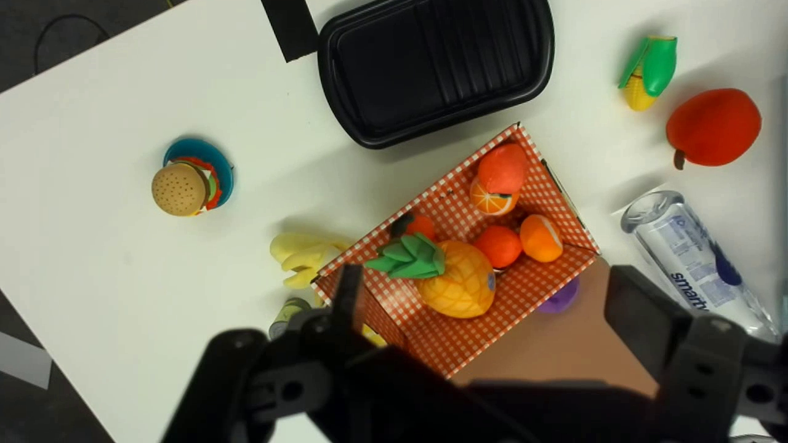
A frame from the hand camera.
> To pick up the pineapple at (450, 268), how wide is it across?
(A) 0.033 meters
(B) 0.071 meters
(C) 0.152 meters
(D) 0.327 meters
(B) 0.071 meters
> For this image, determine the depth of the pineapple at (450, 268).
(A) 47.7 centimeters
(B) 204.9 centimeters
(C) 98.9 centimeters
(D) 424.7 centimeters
(A) 47.7 centimeters
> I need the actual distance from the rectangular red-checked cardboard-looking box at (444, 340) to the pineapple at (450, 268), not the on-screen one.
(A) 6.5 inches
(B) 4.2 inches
(B) 4.2 inches
